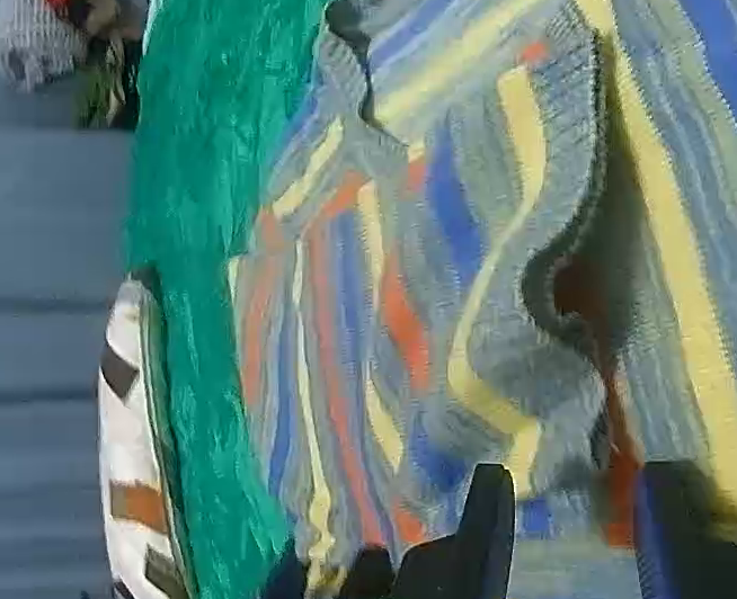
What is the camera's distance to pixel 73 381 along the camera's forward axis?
1.845 m

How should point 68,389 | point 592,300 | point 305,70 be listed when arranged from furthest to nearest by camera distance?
point 68,389
point 305,70
point 592,300

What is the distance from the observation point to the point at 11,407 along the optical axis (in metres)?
1.756

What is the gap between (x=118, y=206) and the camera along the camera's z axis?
193.0cm

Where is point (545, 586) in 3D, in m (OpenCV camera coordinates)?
(0.034, 0.059, 0.130)

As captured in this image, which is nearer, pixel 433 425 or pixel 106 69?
pixel 433 425

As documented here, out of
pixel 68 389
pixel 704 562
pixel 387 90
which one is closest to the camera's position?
pixel 704 562

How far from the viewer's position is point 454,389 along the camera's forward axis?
0.143 metres

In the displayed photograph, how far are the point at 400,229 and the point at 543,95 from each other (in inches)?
2.49

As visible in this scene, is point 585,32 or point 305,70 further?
point 305,70

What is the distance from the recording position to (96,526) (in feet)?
5.749

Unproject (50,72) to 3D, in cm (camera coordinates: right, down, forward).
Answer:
(-106.8, -70.3, 200.0)

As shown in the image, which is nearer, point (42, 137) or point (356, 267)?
point (356, 267)

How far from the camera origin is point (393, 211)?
7.47 inches

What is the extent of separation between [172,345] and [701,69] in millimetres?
589

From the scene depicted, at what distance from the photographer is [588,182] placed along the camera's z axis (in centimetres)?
11.6

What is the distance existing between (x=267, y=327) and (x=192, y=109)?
346 millimetres

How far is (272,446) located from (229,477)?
5.18 inches

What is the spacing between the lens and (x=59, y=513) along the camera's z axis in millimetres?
1725

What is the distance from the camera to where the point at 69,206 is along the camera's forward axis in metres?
1.876

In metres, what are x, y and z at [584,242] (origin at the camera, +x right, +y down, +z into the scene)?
(0.038, -0.010, 0.118)

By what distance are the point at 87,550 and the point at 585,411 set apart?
192.2 centimetres

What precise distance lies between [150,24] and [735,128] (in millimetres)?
1442
